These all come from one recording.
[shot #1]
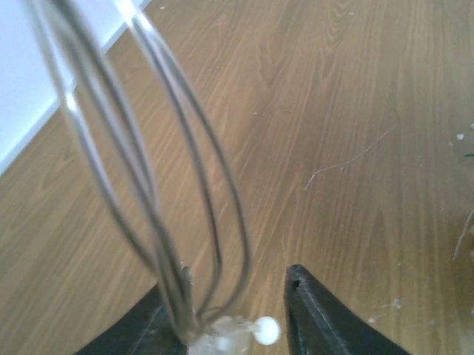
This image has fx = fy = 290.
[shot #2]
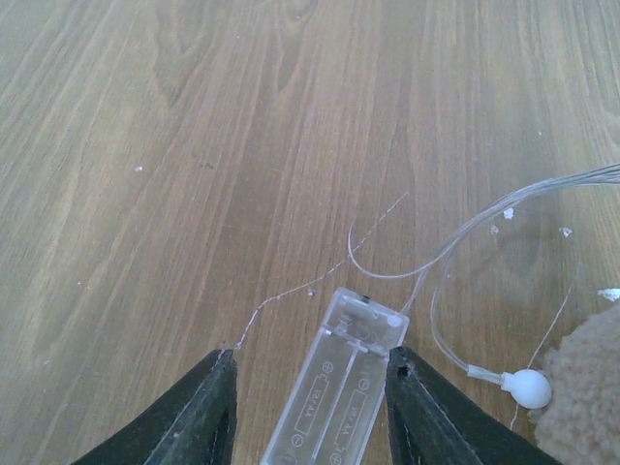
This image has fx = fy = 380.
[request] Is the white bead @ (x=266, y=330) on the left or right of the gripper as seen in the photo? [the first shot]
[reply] right
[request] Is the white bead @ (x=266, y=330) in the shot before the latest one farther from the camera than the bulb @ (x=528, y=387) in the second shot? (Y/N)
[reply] Y.
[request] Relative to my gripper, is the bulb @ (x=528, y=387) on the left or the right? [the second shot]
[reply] right
